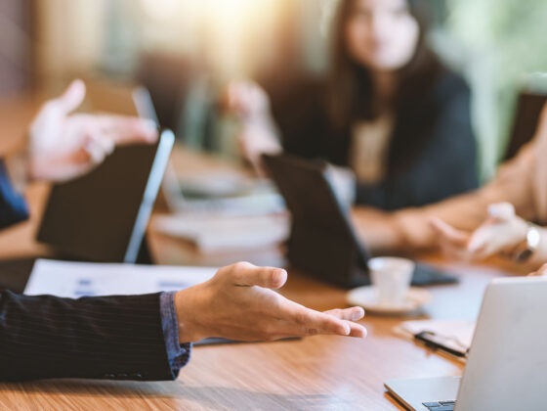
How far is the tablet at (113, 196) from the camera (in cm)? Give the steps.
Opposite edges: (164, 129), (122, 262)
True size ≈ 21.0 cm
Size in the image = √((164 − 122)² + (262 − 129)²) = 139 px
Focal length ≈ 1320 px
Depth = focal length × true size ÷ size in the image = 1320 × 21.0 ÷ 139 = 199.4 cm
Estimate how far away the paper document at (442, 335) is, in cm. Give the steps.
Opposite edges: (398, 325), (469, 348)
True size ≈ 9.5 cm
Size in the image = √((469 − 398)² + (348 − 325)²) = 75 px
Depth = focal length × true size ÷ size in the image = 1320 × 9.5 ÷ 75 = 167.2 cm
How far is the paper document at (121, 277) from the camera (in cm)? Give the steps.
Opposite edges: (31, 270), (209, 278)
True size ≈ 24.3 cm
Size in the image = √((209 − 31)² + (278 − 270)²) = 178 px
Depth = focal length × true size ÷ size in the image = 1320 × 24.3 ÷ 178 = 180.2 cm
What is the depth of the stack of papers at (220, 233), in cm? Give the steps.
Opposite edges: (150, 227), (289, 226)
True size ≈ 23.4 cm
Size in the image = √((289 − 150)² + (227 − 226)²) = 139 px
Depth = focal length × true size ÷ size in the image = 1320 × 23.4 ÷ 139 = 222.2 cm
